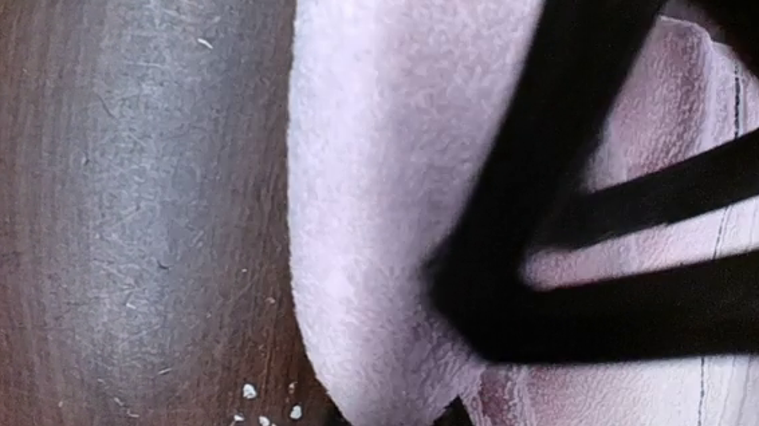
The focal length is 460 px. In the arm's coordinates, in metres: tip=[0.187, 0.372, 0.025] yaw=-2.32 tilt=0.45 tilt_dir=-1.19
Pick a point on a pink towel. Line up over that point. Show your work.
Pink towel: pixel (412, 40)
Where the gripper would land: (397, 401)
Error right in the picture ≈ -0.002 m
Error up in the picture ≈ 0.072 m
Picture right, in the arm's axes = (cos(yaw), sin(yaw)) = (cos(-2.32), sin(-2.32)) = (-0.681, -0.732)
Picture up, in the arm's axes = (-sin(yaw), cos(yaw)) = (0.732, -0.681)
Move = error right * picture right + error up * picture up = -0.002 * (-0.681, -0.732) + 0.072 * (0.732, -0.681) = (0.054, -0.048) m
Goal = tip + move = (0.187, 0.372) + (0.054, -0.048) = (0.241, 0.324) m
Length of the move = sqrt(0.054^2 + (-0.048)^2) = 0.072 m
Lined up before the move (within 0.02 m)? 0.072 >= 0.02, so no
